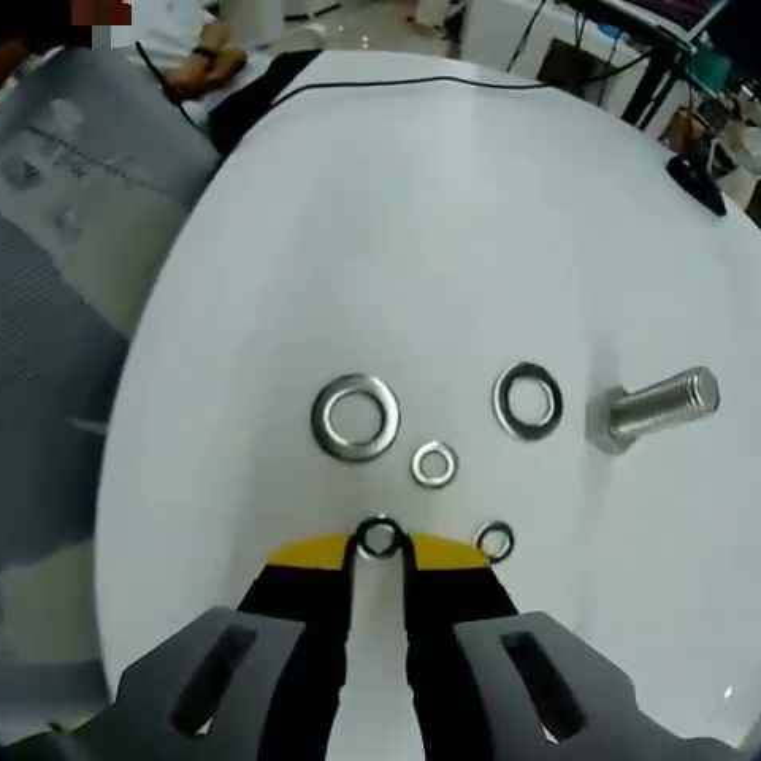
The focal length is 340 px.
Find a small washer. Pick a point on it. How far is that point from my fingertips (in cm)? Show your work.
Where the fingertips would meet: at (378, 541), depth ≈ 12.5 cm
Small washer: at (436, 447), depth ≈ 13.4 cm
Ahead = object depth - fingertip depth = 13.4 - 12.5 = 0.9 cm
Right of the fingertips ≈ 2.4 cm
Down from the fingertips ≈ -3.7 cm
Total distance = √(ahead² + right² + down²) = √(0.9² + 2.4² + (-3.7)²) = 4.5 cm
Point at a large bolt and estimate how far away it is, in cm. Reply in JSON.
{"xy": [619, 416], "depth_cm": 11.7}
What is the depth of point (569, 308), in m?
0.150
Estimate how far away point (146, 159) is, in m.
0.147
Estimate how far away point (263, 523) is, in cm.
12.7
